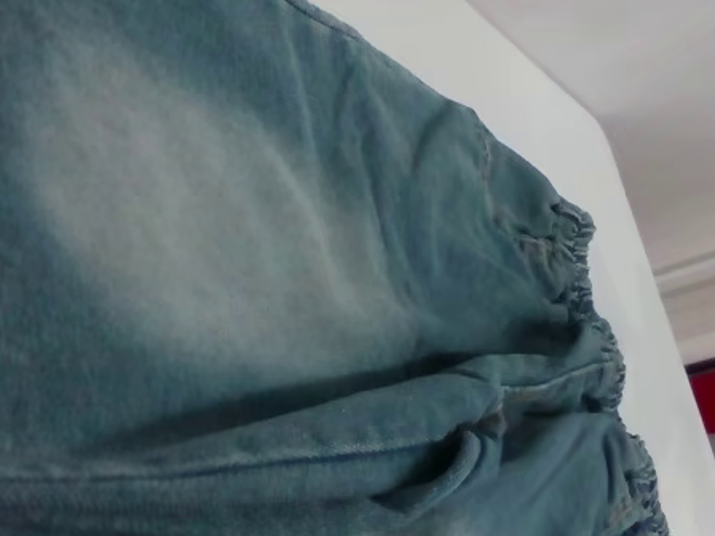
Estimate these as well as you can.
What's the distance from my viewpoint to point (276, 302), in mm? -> 304
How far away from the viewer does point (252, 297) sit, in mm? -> 294
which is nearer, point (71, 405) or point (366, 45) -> point (71, 405)
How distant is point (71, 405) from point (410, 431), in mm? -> 98
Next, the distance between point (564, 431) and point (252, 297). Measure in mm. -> 193
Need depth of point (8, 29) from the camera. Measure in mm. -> 238
